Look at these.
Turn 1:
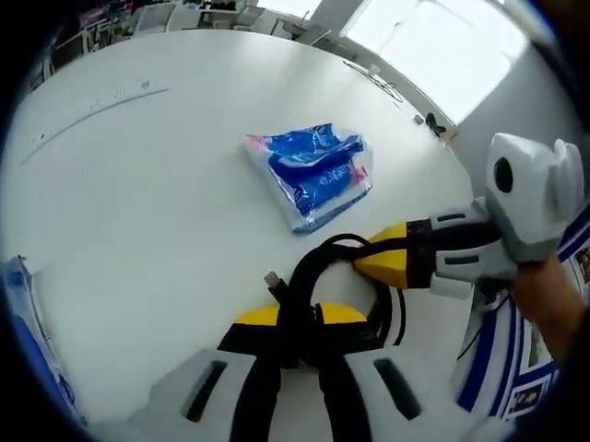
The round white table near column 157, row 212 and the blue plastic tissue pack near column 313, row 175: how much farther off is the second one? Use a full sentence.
Seen from the camera, the blue plastic tissue pack near column 313, row 175 lies further off than the round white table near column 157, row 212 by about 6.0 cm.
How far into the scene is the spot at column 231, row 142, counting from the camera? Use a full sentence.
From where the picture was taken, the spot at column 231, row 142 is about 17.5 cm away.
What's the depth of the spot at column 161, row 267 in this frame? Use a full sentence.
The spot at column 161, row 267 has a depth from the camera of 10.0 cm.
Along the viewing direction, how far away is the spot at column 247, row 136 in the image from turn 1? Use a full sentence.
In camera coordinates, the spot at column 247, row 136 in the image from turn 1 has a depth of 16.7 cm.
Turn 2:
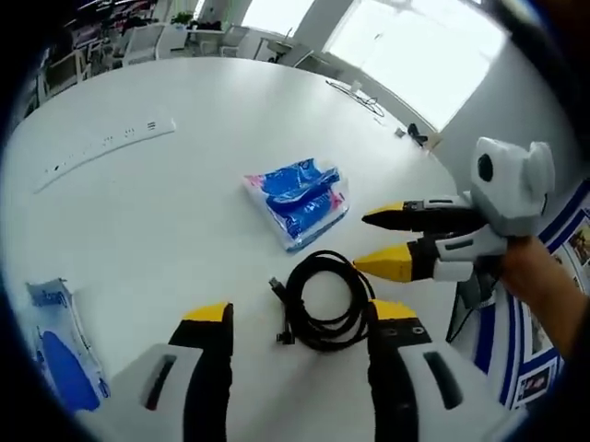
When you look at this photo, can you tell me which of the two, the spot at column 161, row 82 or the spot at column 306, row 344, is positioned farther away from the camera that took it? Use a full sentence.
Ranking the spot at column 161, row 82 and the spot at column 306, row 344 by depth, the farther comes out as the spot at column 161, row 82.
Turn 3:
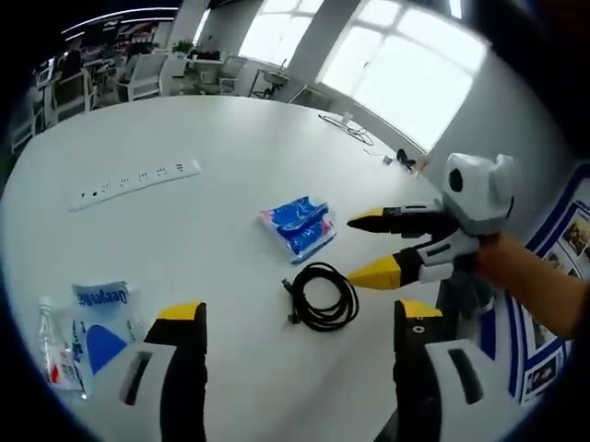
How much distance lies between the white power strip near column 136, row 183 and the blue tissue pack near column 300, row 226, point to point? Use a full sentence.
The real-world distance between the white power strip near column 136, row 183 and the blue tissue pack near column 300, row 226 is approximately 32.1 cm.
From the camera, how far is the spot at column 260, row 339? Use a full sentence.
Along the camera's viewing axis, the spot at column 260, row 339 is 20.2 cm out.
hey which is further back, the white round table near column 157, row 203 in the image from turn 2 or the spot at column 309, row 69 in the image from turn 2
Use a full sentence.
Depth comparison of the white round table near column 157, row 203 in the image from turn 2 and the spot at column 309, row 69 in the image from turn 2: the farther is the spot at column 309, row 69 in the image from turn 2.
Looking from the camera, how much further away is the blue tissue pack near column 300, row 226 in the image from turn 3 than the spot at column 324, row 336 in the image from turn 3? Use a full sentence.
The distance from the camera to the blue tissue pack near column 300, row 226 in the image from turn 3 exceeds that to the spot at column 324, row 336 in the image from turn 3 by 8.9 cm.
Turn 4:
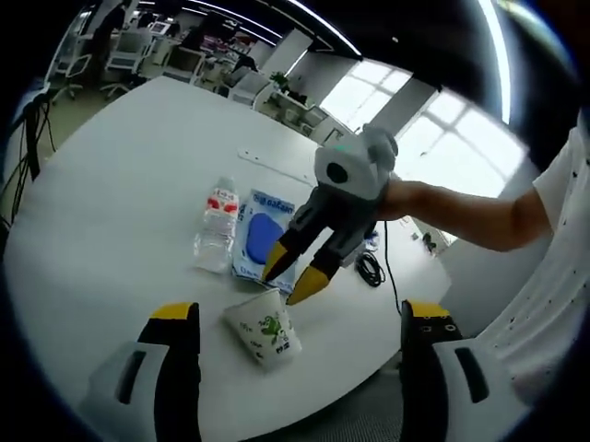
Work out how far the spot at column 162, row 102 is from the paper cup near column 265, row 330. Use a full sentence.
A string stretched from the spot at column 162, row 102 to the paper cup near column 265, row 330 would measure 69.7 cm.
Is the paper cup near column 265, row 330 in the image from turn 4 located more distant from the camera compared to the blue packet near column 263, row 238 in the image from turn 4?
no
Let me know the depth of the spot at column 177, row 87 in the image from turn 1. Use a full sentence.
By my estimate, the spot at column 177, row 87 in the image from turn 1 is 18.3 cm from the camera.
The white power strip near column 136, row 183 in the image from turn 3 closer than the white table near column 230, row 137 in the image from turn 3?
yes
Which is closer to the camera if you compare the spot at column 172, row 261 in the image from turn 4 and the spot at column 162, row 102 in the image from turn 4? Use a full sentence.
Between the spot at column 162, row 102 in the image from turn 4 and the spot at column 172, row 261 in the image from turn 4, the nearer to the camera turns out to be the spot at column 172, row 261 in the image from turn 4.
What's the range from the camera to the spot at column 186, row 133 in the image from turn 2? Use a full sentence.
The camera sees the spot at column 186, row 133 in the image from turn 2 at a depth of 24.6 cm.
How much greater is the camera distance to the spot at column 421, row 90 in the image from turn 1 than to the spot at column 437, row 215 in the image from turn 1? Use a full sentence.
Subtracting the depth of the spot at column 437, row 215 in the image from turn 1 from that of the spot at column 421, row 90 in the image from turn 1 gives 123.6 cm.
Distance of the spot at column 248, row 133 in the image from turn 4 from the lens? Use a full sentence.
The image puts the spot at column 248, row 133 in the image from turn 4 at a depth of 63.8 cm.
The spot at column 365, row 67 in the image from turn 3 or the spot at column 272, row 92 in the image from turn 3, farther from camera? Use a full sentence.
As for the spot at column 365, row 67 in the image from turn 3 and the spot at column 272, row 92 in the image from turn 3, the farther away is the spot at column 272, row 92 in the image from turn 3.
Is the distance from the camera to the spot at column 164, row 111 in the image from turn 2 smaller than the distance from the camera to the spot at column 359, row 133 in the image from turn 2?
yes
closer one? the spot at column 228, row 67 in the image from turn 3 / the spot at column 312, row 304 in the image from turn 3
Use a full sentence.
Of the spot at column 312, row 304 in the image from turn 3 and the spot at column 228, row 67 in the image from turn 3, the one nearer the lens is the spot at column 312, row 304 in the image from turn 3.
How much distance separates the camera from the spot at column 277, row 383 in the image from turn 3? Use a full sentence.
Along the camera's viewing axis, the spot at column 277, row 383 in the image from turn 3 is 16.8 cm out.
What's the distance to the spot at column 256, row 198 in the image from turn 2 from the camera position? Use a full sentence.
The camera sees the spot at column 256, row 198 in the image from turn 2 at a depth of 21.4 cm.
